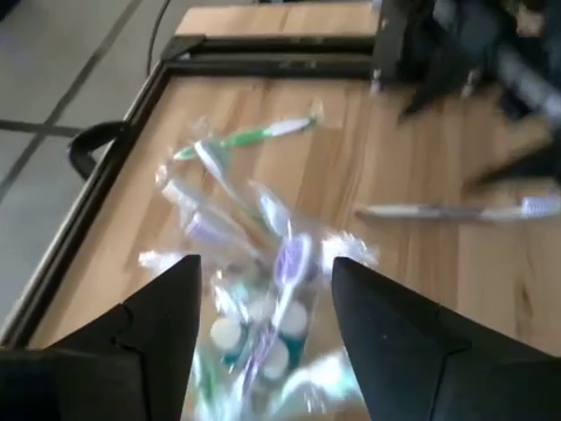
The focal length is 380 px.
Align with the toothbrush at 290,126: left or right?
right

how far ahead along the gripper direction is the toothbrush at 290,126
approx. 403 mm

